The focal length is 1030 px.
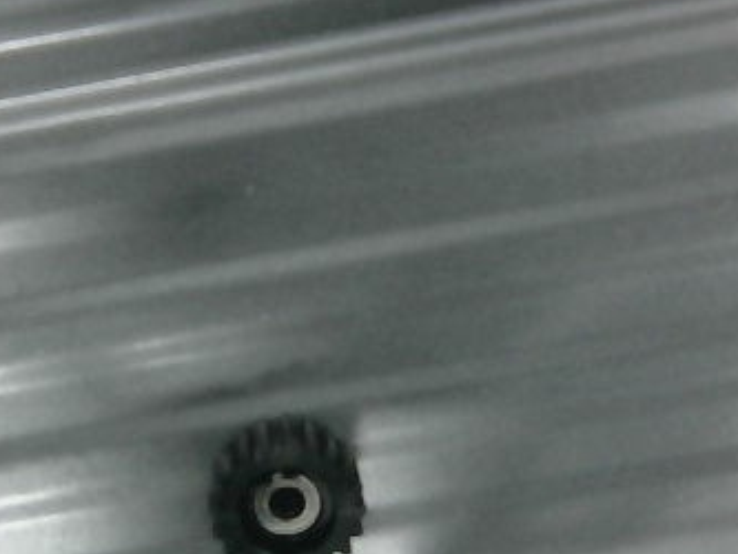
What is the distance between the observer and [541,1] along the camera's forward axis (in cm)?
14.4

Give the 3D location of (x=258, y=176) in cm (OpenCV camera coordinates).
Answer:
(-1.5, -1.4, 14.3)

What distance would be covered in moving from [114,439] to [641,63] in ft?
0.298

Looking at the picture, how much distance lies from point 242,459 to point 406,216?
4.1 cm

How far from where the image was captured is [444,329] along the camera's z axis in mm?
149

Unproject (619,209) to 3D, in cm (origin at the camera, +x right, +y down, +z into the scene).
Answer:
(3.5, -0.9, 15.0)

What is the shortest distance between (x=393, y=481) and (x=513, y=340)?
0.027m

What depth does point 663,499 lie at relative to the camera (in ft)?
0.515

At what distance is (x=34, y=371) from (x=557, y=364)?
7.5 centimetres

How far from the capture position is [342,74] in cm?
14.3

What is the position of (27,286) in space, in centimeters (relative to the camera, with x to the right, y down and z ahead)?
(-4.8, 0.1, 14.1)

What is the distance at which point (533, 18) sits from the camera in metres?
0.145

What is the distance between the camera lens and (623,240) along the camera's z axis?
15.1 centimetres

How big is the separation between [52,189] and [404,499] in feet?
0.223

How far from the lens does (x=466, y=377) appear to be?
0.151 meters

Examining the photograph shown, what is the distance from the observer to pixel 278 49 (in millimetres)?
141

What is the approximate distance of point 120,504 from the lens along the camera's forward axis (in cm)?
14.7

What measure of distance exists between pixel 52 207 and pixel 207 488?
0.046 metres
